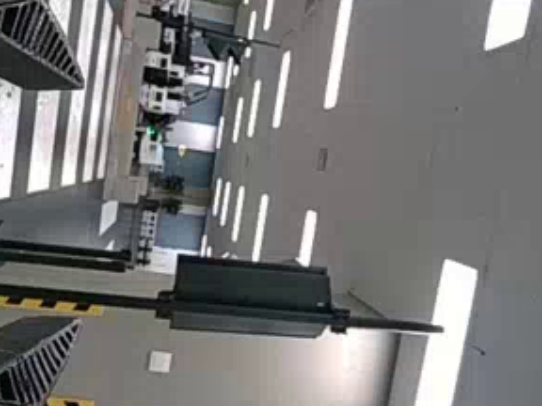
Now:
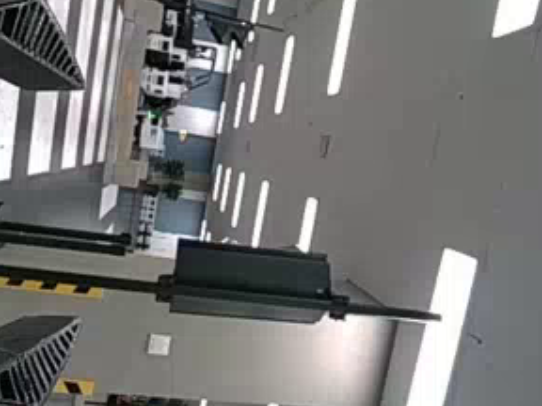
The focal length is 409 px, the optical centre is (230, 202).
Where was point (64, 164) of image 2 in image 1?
[64, 181]
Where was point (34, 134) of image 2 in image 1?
[34, 152]
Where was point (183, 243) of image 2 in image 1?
[183, 258]
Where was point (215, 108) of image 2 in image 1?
[214, 123]
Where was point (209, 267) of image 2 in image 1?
[209, 283]
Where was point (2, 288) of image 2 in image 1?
[2, 307]
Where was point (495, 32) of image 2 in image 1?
[487, 46]
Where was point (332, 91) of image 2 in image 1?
[328, 105]
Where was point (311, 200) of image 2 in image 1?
[310, 213]
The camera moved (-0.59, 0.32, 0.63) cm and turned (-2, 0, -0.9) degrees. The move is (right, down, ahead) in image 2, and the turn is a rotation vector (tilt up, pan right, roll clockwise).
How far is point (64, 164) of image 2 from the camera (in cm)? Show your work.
In image 1: (64, 181)
Lens distortion: small
Without the rotation = (64, 181) rotated by (2, 0, 0.9) degrees = (64, 164)
Disparity in x = 64 − 64 = 0 px, too small to triangulate
Depth ≈ 396.5 cm
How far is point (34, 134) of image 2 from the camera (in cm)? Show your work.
In image 1: (34, 152)
Lens distortion: small
Without the rotation = (34, 152) rotated by (2, 0, 0.9) degrees = (34, 134)
Disparity in x = 34 − 34 = 0 px, too small to triangulate
Depth ≈ 305.9 cm
